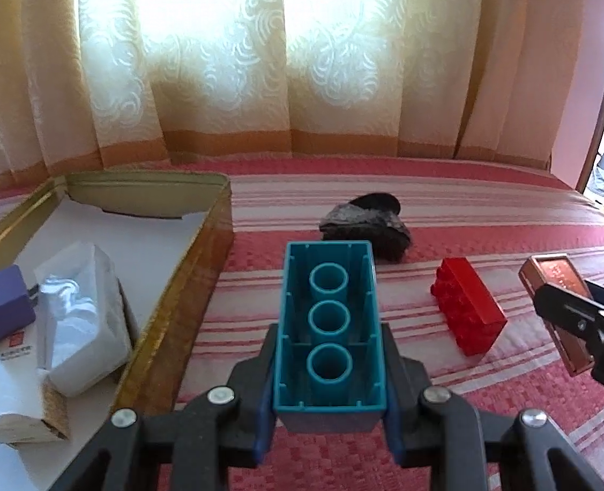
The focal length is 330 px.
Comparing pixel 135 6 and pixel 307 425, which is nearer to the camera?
pixel 307 425

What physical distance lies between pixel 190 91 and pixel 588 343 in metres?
0.438

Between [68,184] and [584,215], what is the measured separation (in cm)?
68.3

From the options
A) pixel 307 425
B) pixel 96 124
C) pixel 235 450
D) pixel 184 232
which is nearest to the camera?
pixel 235 450

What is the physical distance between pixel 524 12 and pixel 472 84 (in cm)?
15.7

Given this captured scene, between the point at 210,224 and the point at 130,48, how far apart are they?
258 millimetres

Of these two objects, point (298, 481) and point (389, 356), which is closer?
point (389, 356)

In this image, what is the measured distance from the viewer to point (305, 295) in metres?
0.128

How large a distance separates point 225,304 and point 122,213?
0.159 m

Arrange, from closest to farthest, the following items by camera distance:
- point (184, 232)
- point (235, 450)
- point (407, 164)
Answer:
point (235, 450) → point (184, 232) → point (407, 164)

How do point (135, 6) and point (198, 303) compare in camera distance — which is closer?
point (198, 303)

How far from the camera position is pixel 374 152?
442 millimetres

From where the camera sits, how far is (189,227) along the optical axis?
26.5 cm

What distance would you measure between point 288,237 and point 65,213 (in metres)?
0.224

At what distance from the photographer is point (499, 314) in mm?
166

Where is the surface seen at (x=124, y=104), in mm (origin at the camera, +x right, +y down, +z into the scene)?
(-213, -166, 321)

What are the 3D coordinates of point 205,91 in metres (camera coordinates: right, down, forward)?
(-0.119, -0.184, 0.353)

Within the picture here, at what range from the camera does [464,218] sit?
322mm

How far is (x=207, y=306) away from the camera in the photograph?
207 mm

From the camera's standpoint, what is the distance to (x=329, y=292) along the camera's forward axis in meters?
0.108

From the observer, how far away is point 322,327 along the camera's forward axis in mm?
111

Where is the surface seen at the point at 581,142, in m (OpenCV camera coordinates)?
(0.670, -0.257, 0.550)

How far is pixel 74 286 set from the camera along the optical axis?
143 millimetres
